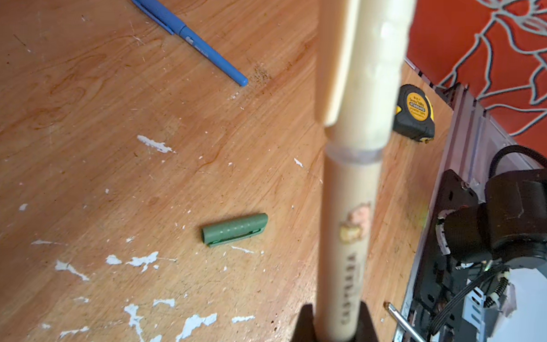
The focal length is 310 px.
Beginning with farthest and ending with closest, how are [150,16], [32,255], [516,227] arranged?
[150,16] → [516,227] → [32,255]

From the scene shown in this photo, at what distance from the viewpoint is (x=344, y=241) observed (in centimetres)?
6.3

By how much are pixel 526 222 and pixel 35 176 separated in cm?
41.5

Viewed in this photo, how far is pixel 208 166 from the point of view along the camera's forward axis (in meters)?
0.30

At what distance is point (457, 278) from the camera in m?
0.36

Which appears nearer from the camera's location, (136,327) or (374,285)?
(136,327)

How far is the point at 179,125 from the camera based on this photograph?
1.000 ft

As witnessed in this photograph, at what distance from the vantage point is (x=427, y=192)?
0.40 metres

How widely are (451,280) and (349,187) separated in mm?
384

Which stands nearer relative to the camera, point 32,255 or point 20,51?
point 32,255

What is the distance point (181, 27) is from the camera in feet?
1.07

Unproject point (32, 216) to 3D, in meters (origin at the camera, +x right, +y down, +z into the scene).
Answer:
(-0.161, 0.028, 0.247)

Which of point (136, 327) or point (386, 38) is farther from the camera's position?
point (136, 327)

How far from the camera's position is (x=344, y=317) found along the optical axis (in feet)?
0.24

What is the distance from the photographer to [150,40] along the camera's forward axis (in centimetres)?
32.2

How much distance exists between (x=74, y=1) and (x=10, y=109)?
0.11 m

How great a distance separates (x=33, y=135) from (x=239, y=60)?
7.51 inches

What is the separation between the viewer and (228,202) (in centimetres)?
29.9

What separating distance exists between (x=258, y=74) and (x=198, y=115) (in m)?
0.09

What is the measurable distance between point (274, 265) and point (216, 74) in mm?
193

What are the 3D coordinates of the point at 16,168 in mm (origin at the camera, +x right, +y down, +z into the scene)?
(-177, -4, 253)

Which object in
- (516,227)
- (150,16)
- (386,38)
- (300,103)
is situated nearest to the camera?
(386,38)

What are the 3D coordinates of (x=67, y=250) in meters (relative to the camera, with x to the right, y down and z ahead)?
(-0.139, 0.050, 0.248)
